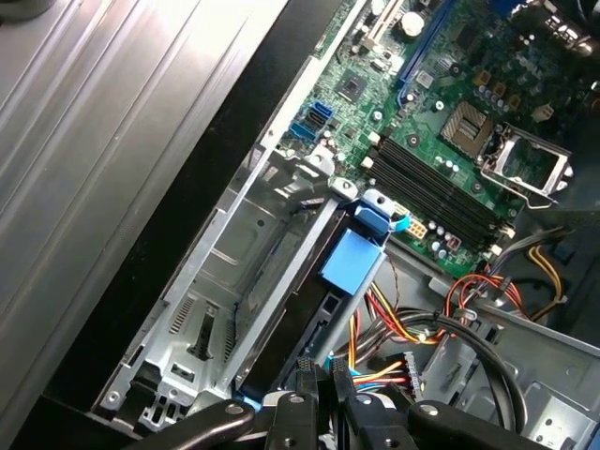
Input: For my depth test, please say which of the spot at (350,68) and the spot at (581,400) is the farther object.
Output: spot at (350,68)
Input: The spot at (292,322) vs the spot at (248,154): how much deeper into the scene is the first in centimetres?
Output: 2.6
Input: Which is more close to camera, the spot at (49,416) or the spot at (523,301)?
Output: spot at (49,416)
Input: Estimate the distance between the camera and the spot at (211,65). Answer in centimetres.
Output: 31.6
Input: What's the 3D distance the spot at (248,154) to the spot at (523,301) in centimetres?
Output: 34.0
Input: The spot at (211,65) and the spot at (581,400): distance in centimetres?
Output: 35.4
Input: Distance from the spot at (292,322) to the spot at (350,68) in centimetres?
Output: 23.2
